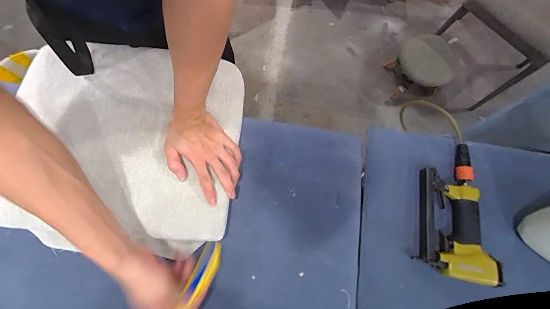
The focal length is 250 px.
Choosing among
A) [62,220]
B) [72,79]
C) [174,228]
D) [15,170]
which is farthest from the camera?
[72,79]

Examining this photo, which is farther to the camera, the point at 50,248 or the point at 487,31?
the point at 487,31

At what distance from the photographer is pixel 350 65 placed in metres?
1.441

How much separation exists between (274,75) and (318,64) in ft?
0.919

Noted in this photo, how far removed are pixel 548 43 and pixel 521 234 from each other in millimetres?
946

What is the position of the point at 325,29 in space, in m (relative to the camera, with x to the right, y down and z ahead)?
(0.323, -0.797, 1.580)

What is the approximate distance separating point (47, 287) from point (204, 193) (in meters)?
0.332

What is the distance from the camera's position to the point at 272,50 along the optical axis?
148.1cm

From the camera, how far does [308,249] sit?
0.472 metres

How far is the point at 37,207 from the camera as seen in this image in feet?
1.000

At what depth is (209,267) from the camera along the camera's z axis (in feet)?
1.378

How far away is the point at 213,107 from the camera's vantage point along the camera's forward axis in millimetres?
505

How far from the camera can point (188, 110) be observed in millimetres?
428

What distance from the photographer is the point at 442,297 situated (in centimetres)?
41.6

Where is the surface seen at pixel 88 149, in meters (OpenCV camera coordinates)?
(-0.345, -0.009, 0.458)

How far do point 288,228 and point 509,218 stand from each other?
17.13 inches

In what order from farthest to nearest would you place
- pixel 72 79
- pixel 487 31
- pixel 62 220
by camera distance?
1. pixel 487 31
2. pixel 72 79
3. pixel 62 220

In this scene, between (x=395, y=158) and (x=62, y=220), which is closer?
(x=62, y=220)

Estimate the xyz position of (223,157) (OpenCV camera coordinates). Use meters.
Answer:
(-0.096, 0.005, 0.462)

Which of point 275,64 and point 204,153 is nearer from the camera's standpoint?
point 204,153

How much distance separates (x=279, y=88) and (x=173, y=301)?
48.08 inches

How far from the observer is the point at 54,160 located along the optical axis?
31.6 centimetres

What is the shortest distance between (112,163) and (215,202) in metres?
0.200
